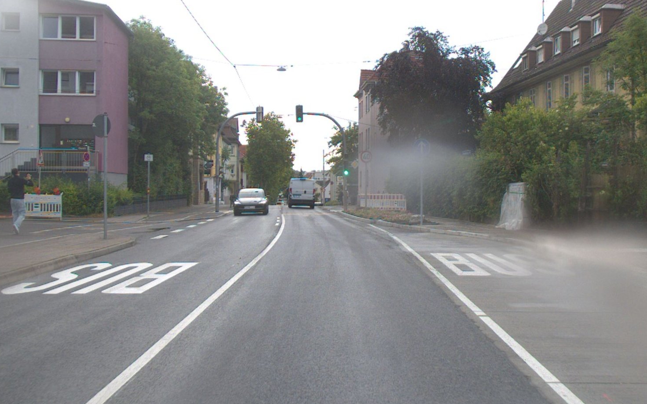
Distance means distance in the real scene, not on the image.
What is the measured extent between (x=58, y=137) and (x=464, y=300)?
3171 cm

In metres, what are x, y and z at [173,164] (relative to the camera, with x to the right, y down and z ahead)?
(-11.38, -2.76, 54.73)

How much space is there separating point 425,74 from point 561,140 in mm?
20687

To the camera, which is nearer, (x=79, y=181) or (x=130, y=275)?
(x=130, y=275)

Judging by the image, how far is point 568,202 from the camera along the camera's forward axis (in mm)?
21496

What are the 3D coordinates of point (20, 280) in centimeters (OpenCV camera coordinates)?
(-480, 118, 1150)

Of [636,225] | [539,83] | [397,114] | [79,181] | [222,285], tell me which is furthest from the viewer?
[397,114]

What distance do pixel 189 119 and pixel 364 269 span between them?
32133mm

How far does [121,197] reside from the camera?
36.3m

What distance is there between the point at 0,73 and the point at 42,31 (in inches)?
113

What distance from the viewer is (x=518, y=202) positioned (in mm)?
23487

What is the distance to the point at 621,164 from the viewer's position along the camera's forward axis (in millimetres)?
18924

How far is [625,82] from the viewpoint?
82.4 ft

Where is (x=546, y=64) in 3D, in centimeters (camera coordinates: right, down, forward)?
(1286, -755, 4023)

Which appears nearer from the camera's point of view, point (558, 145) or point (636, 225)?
point (636, 225)

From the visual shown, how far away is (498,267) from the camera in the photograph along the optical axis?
13.1 metres

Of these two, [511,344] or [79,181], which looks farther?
[79,181]

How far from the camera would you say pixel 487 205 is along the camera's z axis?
26.9 metres

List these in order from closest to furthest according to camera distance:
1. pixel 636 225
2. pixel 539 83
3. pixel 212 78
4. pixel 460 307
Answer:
pixel 460 307 → pixel 636 225 → pixel 539 83 → pixel 212 78

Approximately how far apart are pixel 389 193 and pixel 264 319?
4235cm

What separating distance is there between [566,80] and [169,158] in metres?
27.3

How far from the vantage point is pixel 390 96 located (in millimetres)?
45822

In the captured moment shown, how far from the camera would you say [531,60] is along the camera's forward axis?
142 ft
